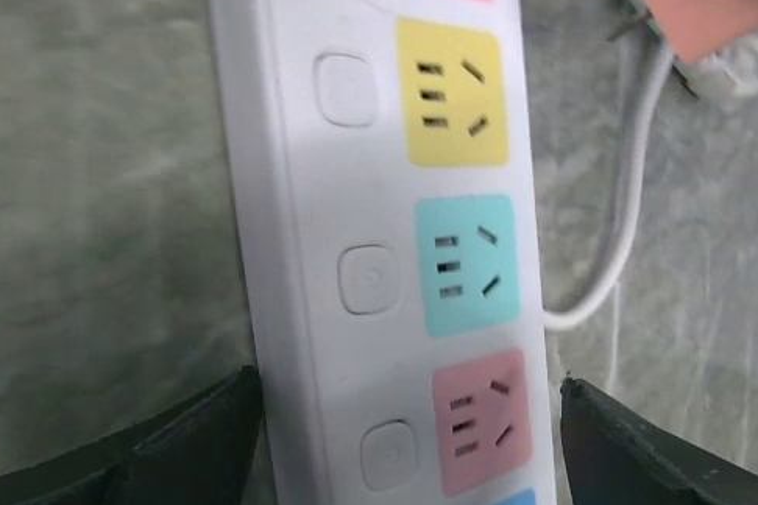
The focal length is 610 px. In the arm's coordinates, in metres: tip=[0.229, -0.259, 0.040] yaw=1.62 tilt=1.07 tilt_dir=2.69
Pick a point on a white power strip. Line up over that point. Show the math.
White power strip: pixel (370, 69)
Where the gripper would land: (408, 388)
Gap right in the picture ≈ -0.014 m
Gap up in the picture ≈ 0.073 m
Picture right, in the arm's axes = (cos(yaw), sin(yaw)) = (cos(1.62), sin(1.62)) = (-0.049, 0.999)
Picture up, in the arm's axes = (-sin(yaw), cos(yaw)) = (-0.999, -0.049)
Move = gap right · picture right + gap up · picture up = -0.014 · (-0.049, 0.999) + 0.073 · (-0.999, -0.049) = (-0.072, -0.018) m
Goal = tip + move = (0.229, -0.259) + (-0.072, -0.018) = (0.157, -0.277) m
Length of the move = √((-0.072)² + (-0.018)²) = 0.074 m
Already lined up (within 0.02 m)? 0.074 ≥ 0.02, so no
